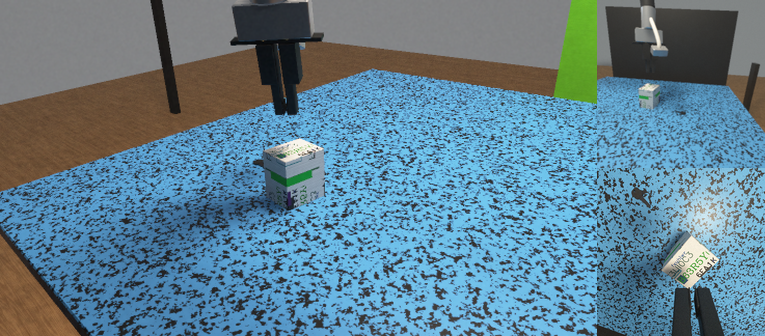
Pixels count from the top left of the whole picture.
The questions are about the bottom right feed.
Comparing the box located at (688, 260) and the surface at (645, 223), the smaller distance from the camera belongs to the box located at (688, 260).
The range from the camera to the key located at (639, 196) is nineteen centimetres.
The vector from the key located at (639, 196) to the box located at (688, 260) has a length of seventeen centimetres.
